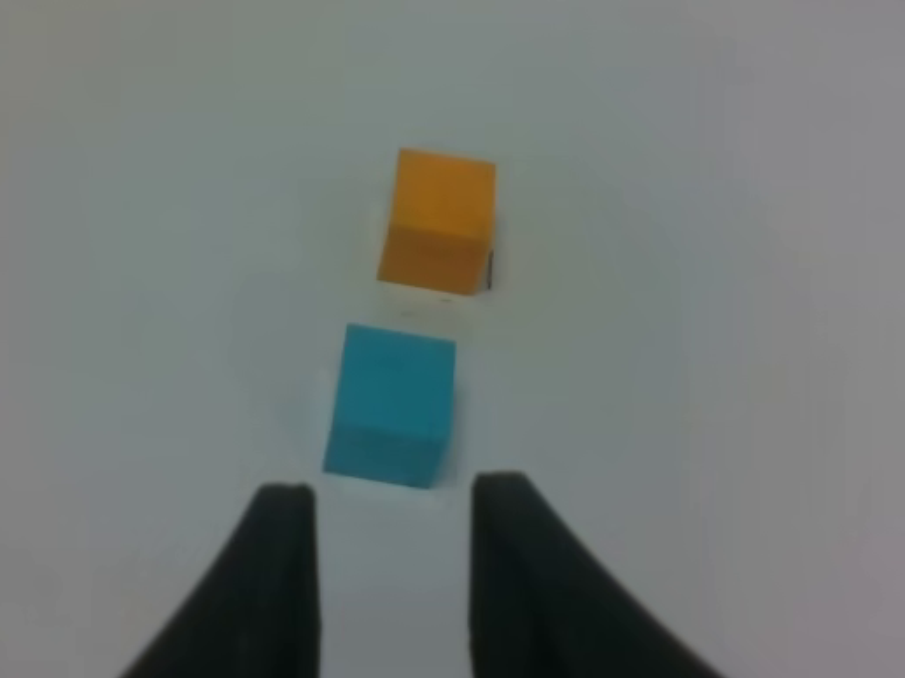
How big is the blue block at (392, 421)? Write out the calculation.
Real span: about 5.2 cm
Edges: (382, 481), (407, 336)
Span in pixels = sqrt((407 - 382)^2 + (481 - 336)^2) = 147 px
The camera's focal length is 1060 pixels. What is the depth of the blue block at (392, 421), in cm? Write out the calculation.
Depth = focal length * real span / span in pixels = 1060 * 5.2 / 147 = 37.5 cm
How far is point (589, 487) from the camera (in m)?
0.390
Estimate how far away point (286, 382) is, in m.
0.401
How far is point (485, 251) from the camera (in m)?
0.413
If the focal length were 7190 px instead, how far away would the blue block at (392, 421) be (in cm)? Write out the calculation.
Depth = focal length * real span / span in pixels = 7190 * 5.2 / 147 = 254.3 cm
